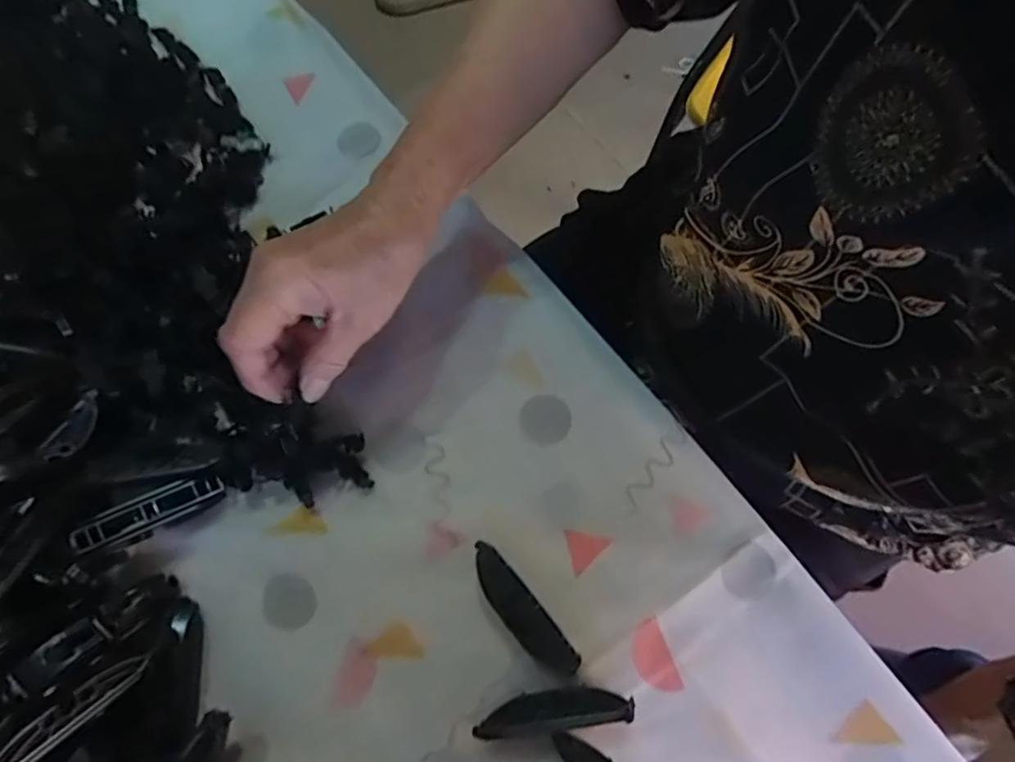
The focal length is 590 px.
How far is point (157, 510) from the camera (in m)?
0.32
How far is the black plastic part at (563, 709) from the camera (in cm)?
30.7
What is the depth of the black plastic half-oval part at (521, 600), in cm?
32.2
